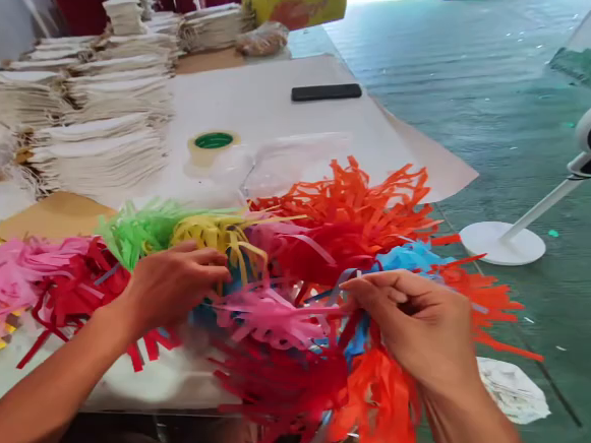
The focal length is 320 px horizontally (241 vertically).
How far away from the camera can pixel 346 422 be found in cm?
30.0

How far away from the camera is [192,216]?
0.391 meters

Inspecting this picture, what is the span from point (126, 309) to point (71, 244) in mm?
254

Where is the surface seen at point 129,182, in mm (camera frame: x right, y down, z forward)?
(-314, -103, 582)

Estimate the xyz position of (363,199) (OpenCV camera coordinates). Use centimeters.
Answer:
(9.9, -4.2, 57.2)

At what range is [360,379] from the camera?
31.3 centimetres

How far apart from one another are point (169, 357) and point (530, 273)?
1.705 metres

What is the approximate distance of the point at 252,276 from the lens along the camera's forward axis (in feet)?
1.336

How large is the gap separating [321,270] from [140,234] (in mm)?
243

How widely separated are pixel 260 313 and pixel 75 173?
1.552ft

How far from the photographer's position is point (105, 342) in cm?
23.6

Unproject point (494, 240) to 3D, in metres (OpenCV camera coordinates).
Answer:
(0.796, 0.129, 1.609)

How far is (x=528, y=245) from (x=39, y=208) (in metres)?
1.841

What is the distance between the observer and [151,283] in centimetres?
28.1

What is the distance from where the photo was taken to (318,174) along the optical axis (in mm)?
643

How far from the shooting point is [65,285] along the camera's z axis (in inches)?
14.16

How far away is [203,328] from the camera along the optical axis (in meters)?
0.366
